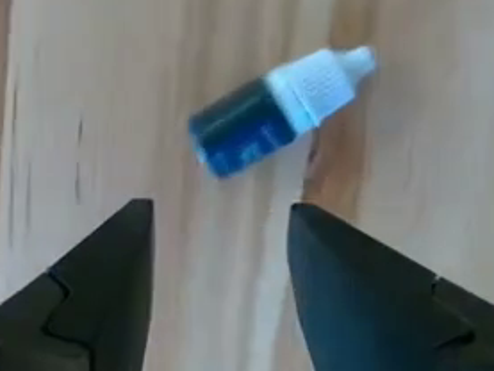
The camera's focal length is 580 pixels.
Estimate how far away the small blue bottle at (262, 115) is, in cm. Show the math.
Real size ≈ 5.2 cm
Endpoints: (198, 152), (374, 53)
Size in the image = sqrt((374 - 198)^2 + (152 - 53)^2) = 202 px
Depth = focal length * real size / size in the image = 580 * 5.2 / 202 = 14.9 cm
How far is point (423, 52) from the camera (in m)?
0.150
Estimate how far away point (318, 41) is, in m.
0.154
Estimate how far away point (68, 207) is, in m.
0.172
